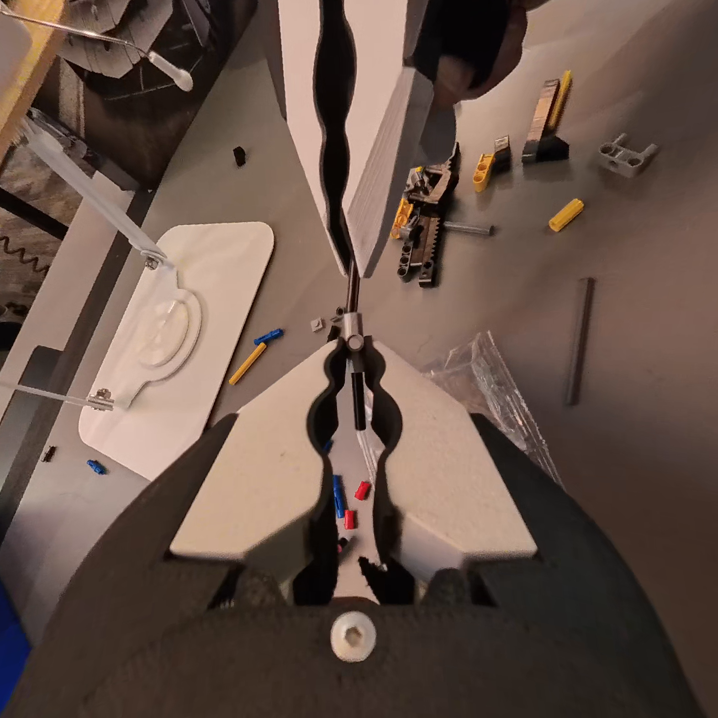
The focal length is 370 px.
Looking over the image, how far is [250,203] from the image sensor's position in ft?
1.121

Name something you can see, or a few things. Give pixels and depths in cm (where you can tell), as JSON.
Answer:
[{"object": "clear plastic bag", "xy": [487, 388]}, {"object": "small grey connector", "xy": [353, 329], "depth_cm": 14.7}, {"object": "black pin", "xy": [358, 400], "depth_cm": 14.8}, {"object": "grey table", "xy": [629, 369], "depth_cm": 16.7}]

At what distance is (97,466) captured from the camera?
308 millimetres

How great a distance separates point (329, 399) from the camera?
0.331ft

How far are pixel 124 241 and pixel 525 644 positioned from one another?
1.675 feet

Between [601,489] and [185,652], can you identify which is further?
[601,489]

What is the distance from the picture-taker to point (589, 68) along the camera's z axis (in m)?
0.230

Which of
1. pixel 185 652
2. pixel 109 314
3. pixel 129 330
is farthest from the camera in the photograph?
pixel 109 314

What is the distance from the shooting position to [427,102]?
0.121 metres

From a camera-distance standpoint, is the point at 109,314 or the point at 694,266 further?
the point at 109,314

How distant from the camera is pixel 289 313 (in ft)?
0.898

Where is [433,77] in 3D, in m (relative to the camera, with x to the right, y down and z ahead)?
(0.022, -0.086, 0.119)

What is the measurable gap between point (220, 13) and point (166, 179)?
19.5cm

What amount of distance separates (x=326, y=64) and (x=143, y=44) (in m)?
0.389

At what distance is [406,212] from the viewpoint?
0.799 ft

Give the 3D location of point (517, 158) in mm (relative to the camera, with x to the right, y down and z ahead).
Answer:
(95, -121, 232)

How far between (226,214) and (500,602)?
0.375m

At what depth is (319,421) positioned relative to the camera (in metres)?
0.096
